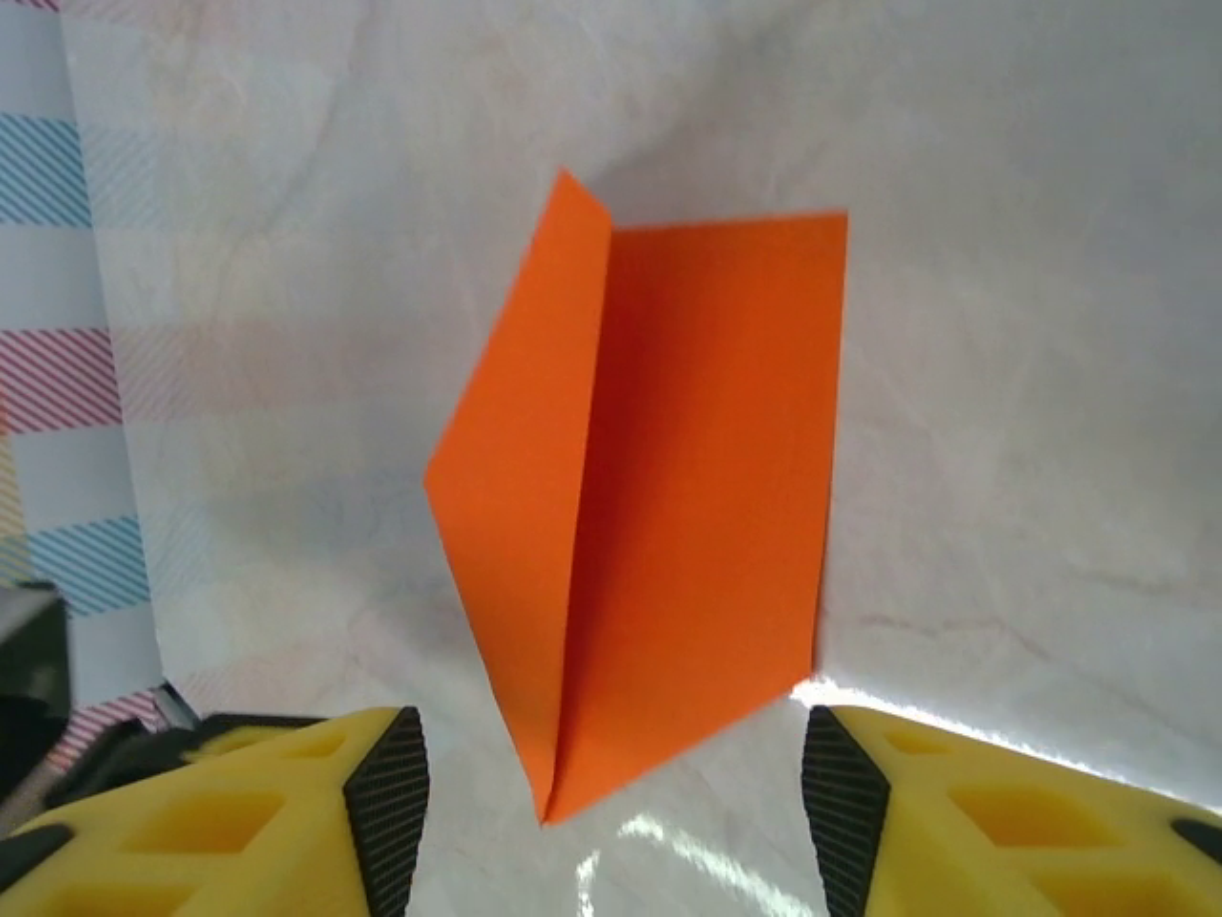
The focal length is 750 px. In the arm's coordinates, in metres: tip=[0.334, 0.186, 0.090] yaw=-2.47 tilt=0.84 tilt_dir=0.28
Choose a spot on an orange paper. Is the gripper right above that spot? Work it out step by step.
Orange paper: pixel (631, 476)
Going straight down, the gripper lands at: (906, 586)
Error right in the image ≈ -0.074 m
Error up in the image ≈ 0.013 m
Image right, in the arm's axes = (cos(yaw), sin(yaw)) = (cos(-2.47), sin(-2.47)) = (-0.783, -0.622)
Image up, in the arm's axes = (-sin(yaw), cos(yaw)) = (0.622, -0.783)
Move = error right × image right + error up × image up = -0.074 × (-0.783, -0.622) + 0.013 × (0.622, -0.783) = (0.066, 0.036) m
Goal = tip + move = (0.334, 0.186) + (0.066, 0.036) = (0.400, 0.222) m
Length of the move = √(0.066² + 0.036²) = 0.075 m
Lined up (within 0.02 m)? 0.075 ≥ 0.02, so no
